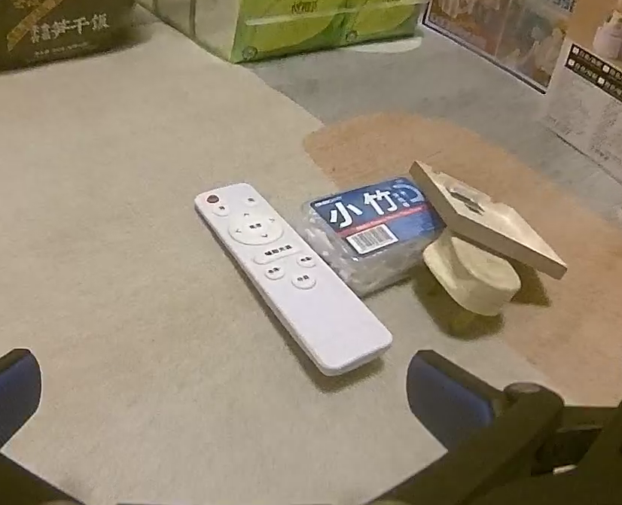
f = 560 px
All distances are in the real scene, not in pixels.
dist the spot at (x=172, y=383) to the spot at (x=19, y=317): 8.5 cm
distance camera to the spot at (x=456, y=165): 42.6 cm
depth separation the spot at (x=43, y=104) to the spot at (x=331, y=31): 14.2 cm
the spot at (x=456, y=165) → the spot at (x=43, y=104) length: 32.6 cm
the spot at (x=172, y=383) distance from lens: 24.2 cm
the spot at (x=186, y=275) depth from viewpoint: 29.2 cm
